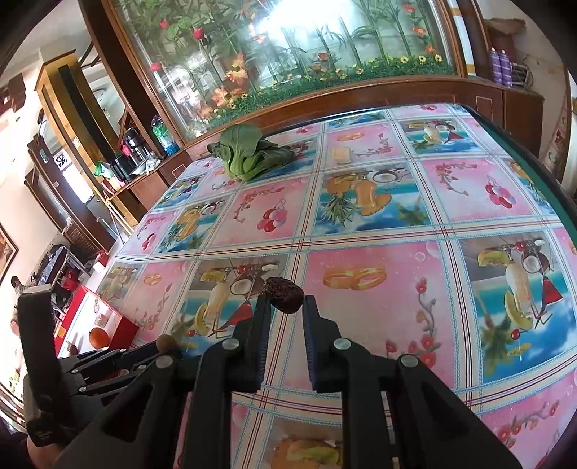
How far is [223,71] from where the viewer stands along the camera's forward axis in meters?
0.944

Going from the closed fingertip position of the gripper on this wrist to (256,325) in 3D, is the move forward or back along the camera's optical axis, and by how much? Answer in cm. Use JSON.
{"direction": "back", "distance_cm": 4.0}

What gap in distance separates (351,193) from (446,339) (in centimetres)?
19.3

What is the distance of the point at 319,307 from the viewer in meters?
0.172

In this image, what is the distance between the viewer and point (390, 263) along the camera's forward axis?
0.173 metres

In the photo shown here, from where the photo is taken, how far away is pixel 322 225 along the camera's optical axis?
0.772 ft

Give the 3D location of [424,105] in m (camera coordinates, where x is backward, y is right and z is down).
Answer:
(-0.340, 0.298, -0.299)

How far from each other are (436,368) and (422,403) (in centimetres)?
9.2

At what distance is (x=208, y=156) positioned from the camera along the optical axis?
0.632 metres

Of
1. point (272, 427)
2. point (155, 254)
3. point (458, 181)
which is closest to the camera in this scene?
point (272, 427)

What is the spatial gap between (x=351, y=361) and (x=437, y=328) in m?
0.103

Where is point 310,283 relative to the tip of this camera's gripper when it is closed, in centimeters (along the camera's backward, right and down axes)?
(-6.2, 2.0, -0.2)

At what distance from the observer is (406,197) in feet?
0.711

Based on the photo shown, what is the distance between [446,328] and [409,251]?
76mm

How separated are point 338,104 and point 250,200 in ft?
3.118

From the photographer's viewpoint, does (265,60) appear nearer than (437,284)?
No

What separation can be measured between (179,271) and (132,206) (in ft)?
6.770

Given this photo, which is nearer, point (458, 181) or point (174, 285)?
point (458, 181)

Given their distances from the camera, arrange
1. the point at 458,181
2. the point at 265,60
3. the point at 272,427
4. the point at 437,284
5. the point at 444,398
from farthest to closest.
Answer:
the point at 265,60, the point at 458,181, the point at 437,284, the point at 272,427, the point at 444,398

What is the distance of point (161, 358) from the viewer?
6.5cm

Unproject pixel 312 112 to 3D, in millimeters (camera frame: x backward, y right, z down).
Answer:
(-1007, 136, -684)

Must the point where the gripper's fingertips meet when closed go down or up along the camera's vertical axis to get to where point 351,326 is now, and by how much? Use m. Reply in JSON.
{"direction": "down", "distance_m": 0.024}

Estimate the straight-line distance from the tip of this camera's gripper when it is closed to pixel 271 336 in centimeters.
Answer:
5.7

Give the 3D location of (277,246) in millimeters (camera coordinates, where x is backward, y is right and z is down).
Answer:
(-239, -9, 3)

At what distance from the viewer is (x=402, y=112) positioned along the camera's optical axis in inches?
13.80

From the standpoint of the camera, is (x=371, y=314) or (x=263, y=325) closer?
(x=263, y=325)

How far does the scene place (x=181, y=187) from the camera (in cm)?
52.7
